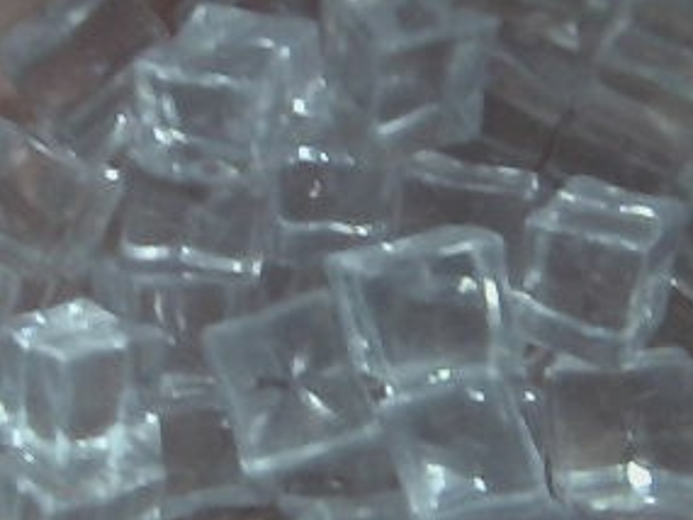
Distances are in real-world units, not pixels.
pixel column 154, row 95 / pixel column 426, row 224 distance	5.0 cm
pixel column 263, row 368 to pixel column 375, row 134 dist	4.2 cm
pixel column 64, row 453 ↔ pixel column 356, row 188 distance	6.4 cm
